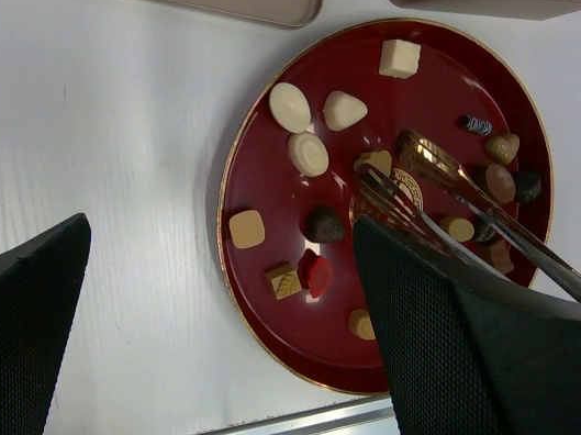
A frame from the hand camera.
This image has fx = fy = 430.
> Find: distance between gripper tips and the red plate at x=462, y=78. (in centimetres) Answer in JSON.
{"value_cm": 31.3}
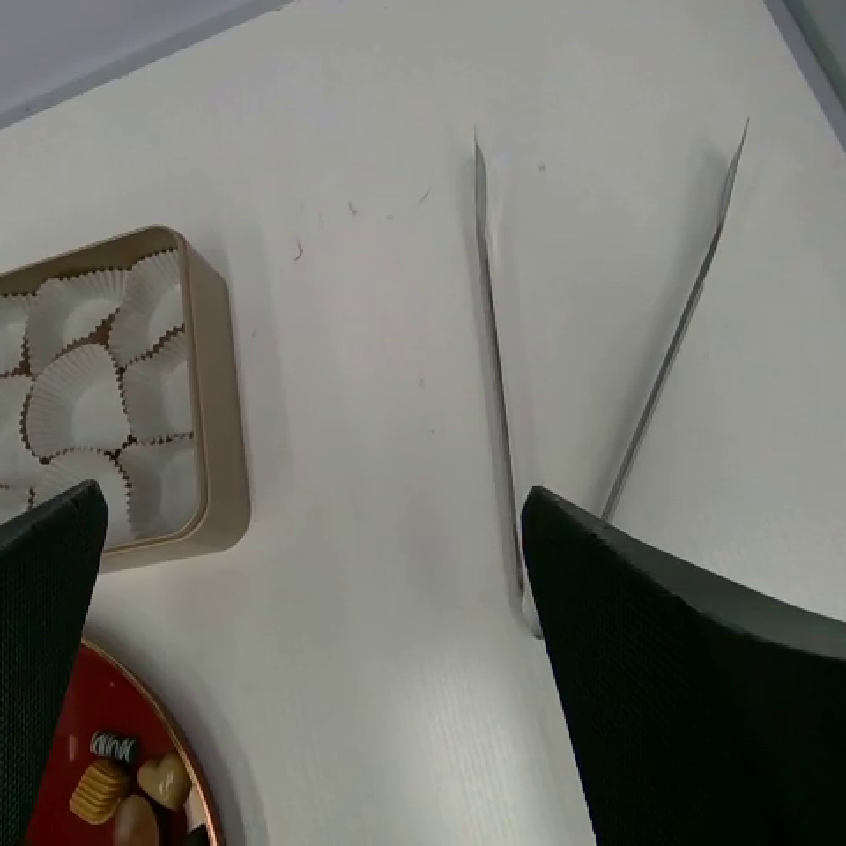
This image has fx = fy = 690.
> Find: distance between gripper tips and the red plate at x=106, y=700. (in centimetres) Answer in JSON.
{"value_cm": 29.5}
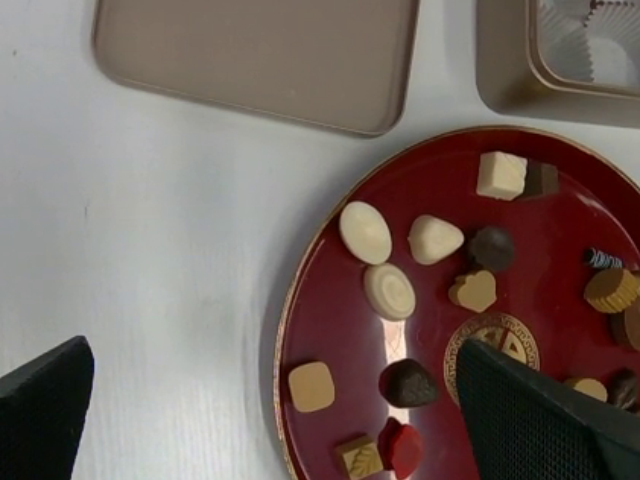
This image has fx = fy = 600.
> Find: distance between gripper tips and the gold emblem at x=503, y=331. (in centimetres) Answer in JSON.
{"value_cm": 27.8}
